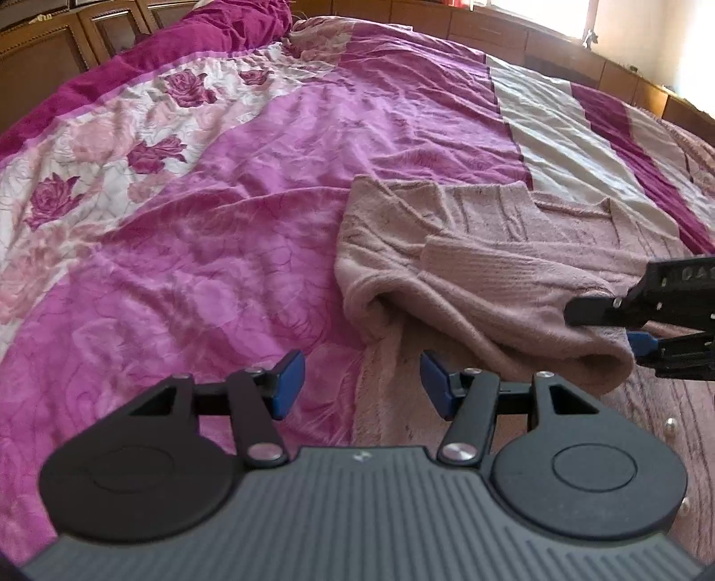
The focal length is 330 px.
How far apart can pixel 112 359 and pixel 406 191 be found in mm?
290

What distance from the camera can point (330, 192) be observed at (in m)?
0.30

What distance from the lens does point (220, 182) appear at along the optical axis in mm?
323

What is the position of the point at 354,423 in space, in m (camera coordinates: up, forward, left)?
(-0.074, 0.155, 0.004)

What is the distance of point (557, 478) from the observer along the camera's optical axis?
4.6cm

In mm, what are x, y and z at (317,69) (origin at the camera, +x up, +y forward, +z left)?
(542, 753, 118)

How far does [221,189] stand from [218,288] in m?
0.12

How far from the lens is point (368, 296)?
7.05 inches

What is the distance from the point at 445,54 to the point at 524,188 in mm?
696

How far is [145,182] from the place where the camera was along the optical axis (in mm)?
314

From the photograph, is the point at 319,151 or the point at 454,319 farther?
the point at 319,151

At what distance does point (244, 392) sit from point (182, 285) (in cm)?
16.9

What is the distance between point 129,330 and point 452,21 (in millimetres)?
2300

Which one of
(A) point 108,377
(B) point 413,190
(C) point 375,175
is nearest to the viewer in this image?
(A) point 108,377

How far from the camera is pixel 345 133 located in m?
0.41

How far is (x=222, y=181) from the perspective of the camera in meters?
0.32

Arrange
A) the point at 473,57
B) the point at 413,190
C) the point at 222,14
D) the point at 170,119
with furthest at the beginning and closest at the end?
the point at 473,57, the point at 222,14, the point at 170,119, the point at 413,190

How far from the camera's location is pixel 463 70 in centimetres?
69.2

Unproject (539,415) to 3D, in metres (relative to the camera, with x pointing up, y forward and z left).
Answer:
(-0.034, 0.067, -0.043)

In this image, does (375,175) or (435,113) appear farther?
(435,113)

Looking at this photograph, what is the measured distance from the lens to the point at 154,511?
0.121 ft

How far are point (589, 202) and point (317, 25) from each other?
3.379ft

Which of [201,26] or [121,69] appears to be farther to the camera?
[201,26]
